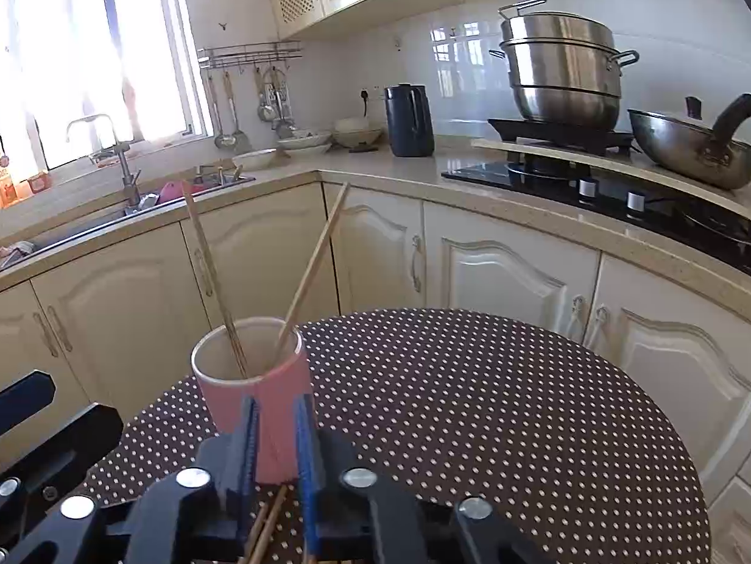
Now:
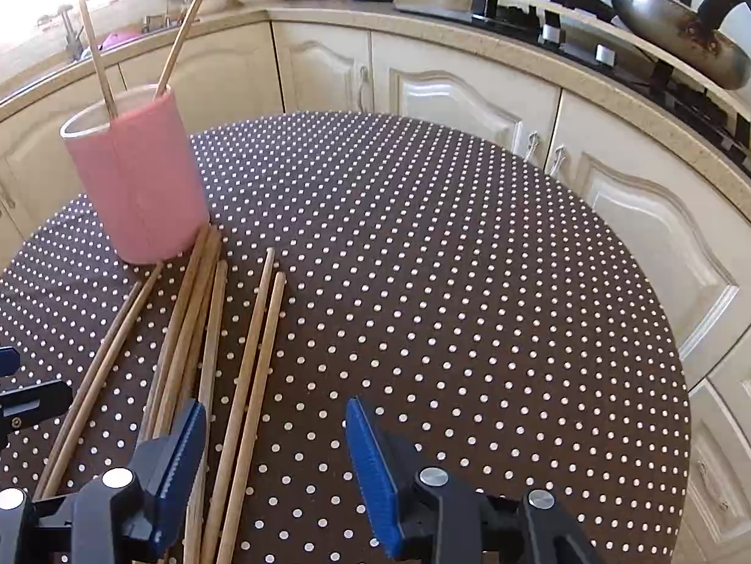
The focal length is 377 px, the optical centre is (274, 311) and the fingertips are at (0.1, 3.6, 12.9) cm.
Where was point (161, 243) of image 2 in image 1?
[285, 471]
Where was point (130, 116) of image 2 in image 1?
[270, 376]
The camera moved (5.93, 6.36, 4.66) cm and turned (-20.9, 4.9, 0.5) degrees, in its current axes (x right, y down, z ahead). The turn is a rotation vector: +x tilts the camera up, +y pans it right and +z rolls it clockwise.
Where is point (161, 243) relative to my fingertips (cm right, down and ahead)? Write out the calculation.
In image 1: (285, 471)
Lens distortion: small
Corrected for the turn = (285, 471) rotated by (20.9, -4.9, -0.5) degrees = (254, 325)
Disparity in x = 254 - 161 = 93 px
Pixels from centre = 254 - 274 = -20 px
Depth = (focal length * move right - pixels from centre * move ahead) / disparity = (377 * 5.93 - (-20) * 4.66) / 93 = (2235.61 - (-93.2)) / 93 = 2328.81 / 93 = 25.0 cm
Right of the camera ≈ -7.9 cm
Down from the camera ≈ -4.7 cm
From the fingertips = (right, down, depth) - fingertips = (-7.9, -4.7, 25.0) - (0.1, 3.6, 12.9) = (-8.0, -8.3, 12.1) cm
Is that point where the fingertips would close? no
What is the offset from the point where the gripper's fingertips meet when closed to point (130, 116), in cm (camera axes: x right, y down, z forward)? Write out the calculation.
In image 1: (270, 376)
Lens distortion: too large to triangulate
Depth ≈ 18.3 cm
Right of the camera ≈ -8.2 cm
Down from the camera ≈ -11.1 cm
From the fingertips = (right, down, depth) - fingertips = (-8.2, -11.1, 18.3) - (0.1, 3.6, 12.9) = (-8.3, -14.7, 5.4) cm
Is that point where the fingertips would close? no
